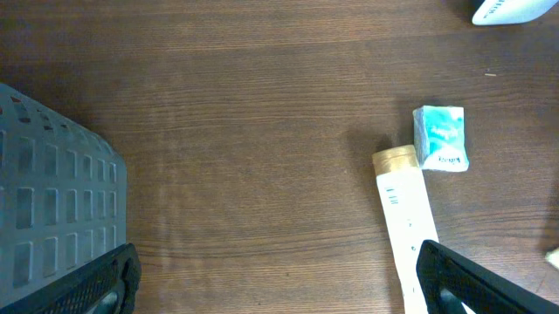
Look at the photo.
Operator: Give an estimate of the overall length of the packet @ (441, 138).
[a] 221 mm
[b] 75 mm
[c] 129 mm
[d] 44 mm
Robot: [b] 75 mm
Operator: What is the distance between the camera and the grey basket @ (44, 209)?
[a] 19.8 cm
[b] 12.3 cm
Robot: [a] 19.8 cm
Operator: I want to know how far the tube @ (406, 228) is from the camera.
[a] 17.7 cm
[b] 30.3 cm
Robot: [b] 30.3 cm
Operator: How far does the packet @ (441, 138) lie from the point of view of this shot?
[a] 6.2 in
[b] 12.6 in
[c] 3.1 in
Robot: [b] 12.6 in
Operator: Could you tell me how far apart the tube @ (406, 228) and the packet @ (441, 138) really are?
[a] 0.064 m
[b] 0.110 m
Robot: [b] 0.110 m
